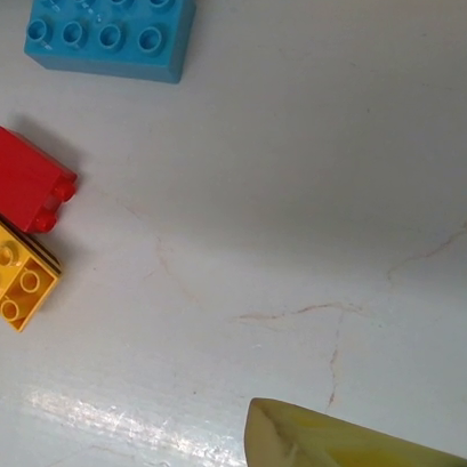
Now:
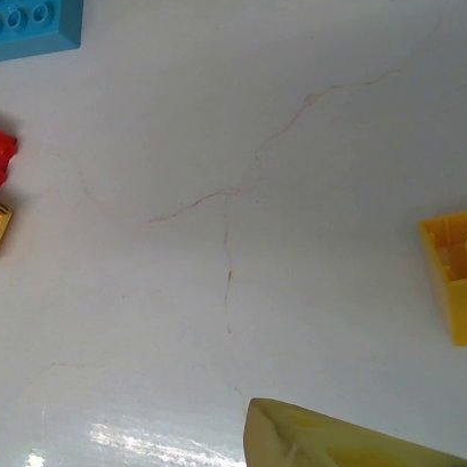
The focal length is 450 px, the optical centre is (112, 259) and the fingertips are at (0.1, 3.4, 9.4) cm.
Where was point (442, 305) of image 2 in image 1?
out of view
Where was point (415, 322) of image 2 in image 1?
out of view
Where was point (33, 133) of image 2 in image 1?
[101, 173]
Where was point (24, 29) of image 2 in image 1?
[119, 51]
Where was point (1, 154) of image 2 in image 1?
[61, 196]
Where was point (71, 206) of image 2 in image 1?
[142, 275]
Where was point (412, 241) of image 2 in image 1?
out of view
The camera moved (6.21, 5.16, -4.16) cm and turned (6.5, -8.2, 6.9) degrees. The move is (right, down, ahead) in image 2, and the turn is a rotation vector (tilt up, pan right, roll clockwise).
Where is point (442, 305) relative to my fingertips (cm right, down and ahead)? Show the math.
In image 1: out of view, so can't triangulate
Estimated depth ≈ 14.3 cm
Right of the camera = (x - centre x) · depth / focal length = (442 - 112) · 14.3 / 450 = 10.5 cm
Down from the camera = (y - centre y) · depth / focal length = (305 - 259) · 14.3 / 450 = 1.5 cm
From the fingertips = (right, down, depth) - fingertips = (10.5, 1.5, 14.3) - (0.1, 3.4, 9.4) = (10.4, -1.9, 4.9) cm
Between the fingers? no
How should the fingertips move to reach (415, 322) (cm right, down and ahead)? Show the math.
In image 1: out of view, so can't triangulate
Estimated depth ≈ 15.6 cm
Right of the camera = (x - centre x) · depth / focal length = (415 - 112) · 15.6 / 450 = 10.5 cm
Down from the camera = (y - centre y) · depth / focal length = (322 - 259) · 15.6 / 450 = 2.2 cm
From the fingertips = (right, down, depth) - fingertips = (10.5, 2.2, 15.6) - (0.1, 3.4, 9.4) = (10.4, -1.2, 6.2) cm
Between the fingers? no
